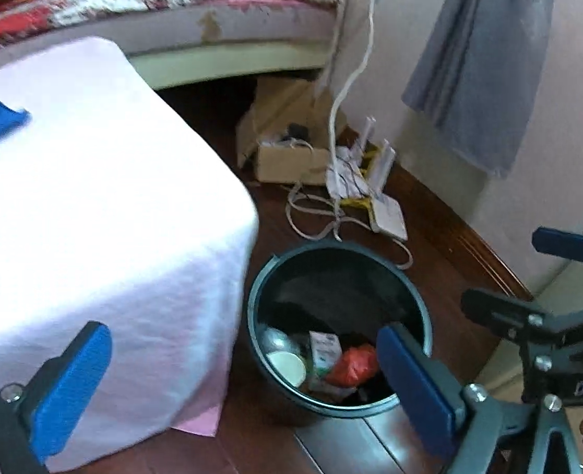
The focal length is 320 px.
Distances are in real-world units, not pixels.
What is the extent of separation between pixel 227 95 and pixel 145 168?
3.587ft

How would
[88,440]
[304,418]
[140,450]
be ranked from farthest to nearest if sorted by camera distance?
[304,418] > [140,450] > [88,440]

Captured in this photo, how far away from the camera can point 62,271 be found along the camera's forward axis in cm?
13.1

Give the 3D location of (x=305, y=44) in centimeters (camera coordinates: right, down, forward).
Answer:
(6.1, -57.5, 84.1)

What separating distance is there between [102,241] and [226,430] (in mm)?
454

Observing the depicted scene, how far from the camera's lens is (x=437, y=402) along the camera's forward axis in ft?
0.235

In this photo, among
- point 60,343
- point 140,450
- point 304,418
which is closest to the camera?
point 60,343

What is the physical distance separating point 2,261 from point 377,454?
2.019 feet

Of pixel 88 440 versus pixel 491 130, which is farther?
pixel 491 130

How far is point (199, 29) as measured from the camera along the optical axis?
0.608m

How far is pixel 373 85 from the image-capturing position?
91.0 cm

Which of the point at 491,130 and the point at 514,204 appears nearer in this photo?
the point at 491,130

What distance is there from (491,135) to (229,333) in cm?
59.8

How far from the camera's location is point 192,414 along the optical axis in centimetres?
42.8

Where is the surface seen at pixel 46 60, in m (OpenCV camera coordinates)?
(-0.369, -0.282, 0.332)

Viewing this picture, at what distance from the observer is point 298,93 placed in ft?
3.207

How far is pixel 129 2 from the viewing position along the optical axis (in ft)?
1.518

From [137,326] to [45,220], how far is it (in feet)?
0.282

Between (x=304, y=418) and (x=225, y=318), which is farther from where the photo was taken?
(x=304, y=418)

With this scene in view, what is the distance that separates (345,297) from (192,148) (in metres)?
0.383

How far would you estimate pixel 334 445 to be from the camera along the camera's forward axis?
0.479 metres

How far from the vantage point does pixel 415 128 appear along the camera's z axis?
2.831 ft

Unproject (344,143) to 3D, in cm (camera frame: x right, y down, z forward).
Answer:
(19.2, -32.5, 108.5)
